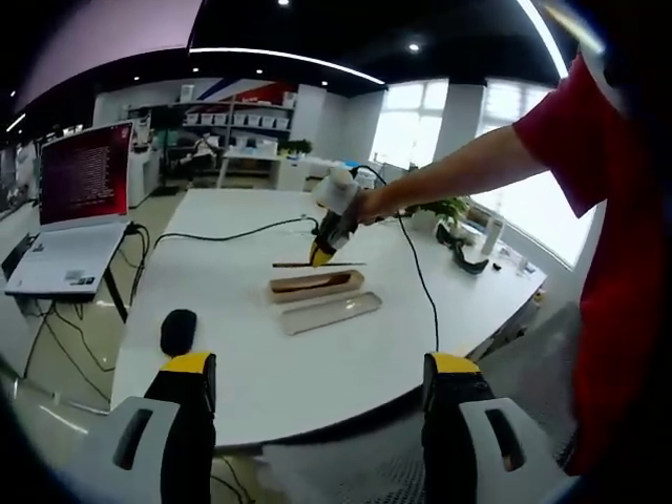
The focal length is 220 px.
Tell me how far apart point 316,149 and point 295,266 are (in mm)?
5648

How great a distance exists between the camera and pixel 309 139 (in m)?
5.24

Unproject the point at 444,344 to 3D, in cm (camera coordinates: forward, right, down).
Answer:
(41.3, 25.7, 20.0)

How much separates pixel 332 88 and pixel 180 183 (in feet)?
14.61

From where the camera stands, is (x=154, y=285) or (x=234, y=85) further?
(x=234, y=85)

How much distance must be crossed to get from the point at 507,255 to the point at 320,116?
551.7cm

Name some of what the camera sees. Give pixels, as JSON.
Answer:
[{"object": "laptop screen", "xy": [84, 171]}]

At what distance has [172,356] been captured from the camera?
261mm

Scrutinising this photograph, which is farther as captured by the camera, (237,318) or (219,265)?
(219,265)

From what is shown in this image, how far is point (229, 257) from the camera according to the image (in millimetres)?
545

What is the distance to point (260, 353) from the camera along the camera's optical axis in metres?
0.33

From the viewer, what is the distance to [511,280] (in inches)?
32.55

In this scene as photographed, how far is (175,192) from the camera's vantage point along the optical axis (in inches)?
126.11

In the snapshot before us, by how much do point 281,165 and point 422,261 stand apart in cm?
275.9

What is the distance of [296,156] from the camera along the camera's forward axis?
126.75 inches

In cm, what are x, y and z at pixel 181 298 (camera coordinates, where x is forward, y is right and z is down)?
(37.7, -30.1, 9.1)

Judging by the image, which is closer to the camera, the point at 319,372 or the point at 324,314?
the point at 319,372

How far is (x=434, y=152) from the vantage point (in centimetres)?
278.9
